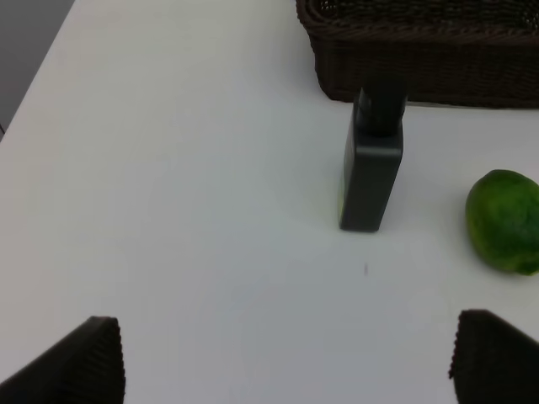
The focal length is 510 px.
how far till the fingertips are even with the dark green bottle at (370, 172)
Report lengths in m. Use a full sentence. The remaining forward travel before the fingers are even with the dark green bottle at (370, 172) is 0.238 meters.
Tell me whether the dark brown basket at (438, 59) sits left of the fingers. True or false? false
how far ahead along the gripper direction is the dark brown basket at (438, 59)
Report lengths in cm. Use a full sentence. The approach depth from the fingertips to the dark brown basket at (438, 59) is about 37.4 centimeters.
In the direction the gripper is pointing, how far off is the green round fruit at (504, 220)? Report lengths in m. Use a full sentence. The green round fruit at (504, 220) lies ahead of the gripper tips, along the gripper axis, by 0.243 meters.
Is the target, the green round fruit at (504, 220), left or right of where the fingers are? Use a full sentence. The side of the gripper that the green round fruit at (504, 220) is on is the right.
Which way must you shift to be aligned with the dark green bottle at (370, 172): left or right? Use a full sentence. Measured against the claw, the dark green bottle at (370, 172) lies right.
